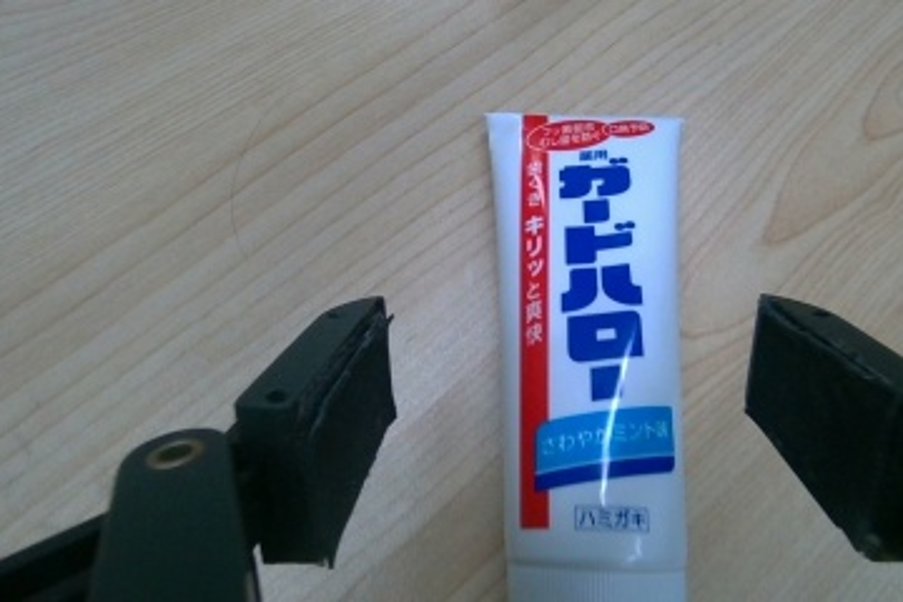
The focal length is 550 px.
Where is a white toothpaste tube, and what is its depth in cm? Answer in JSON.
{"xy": [583, 169], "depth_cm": 15.2}
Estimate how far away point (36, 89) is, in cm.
17.8
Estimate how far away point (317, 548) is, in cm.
7.1
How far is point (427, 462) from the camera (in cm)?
14.6
